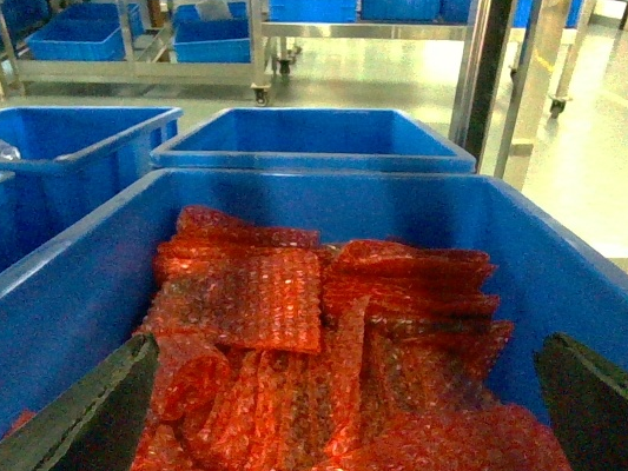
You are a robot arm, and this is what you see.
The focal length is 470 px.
Find the real distance, not the image one, between the surface at x=133, y=319 and the blue bin @ x=21, y=312.
142 mm.
Estimate depth: the surface at x=68, y=287.
291 mm.
What's the spatial distance between the surface at x=141, y=346 and the surface at x=540, y=362?
83 mm.
Which would the camera see as farther away: the surface at x=196, y=385 or the surface at x=45, y=210?
The surface at x=45, y=210.
please estimate depth for the blue bin @ x=21, y=312
245 mm.
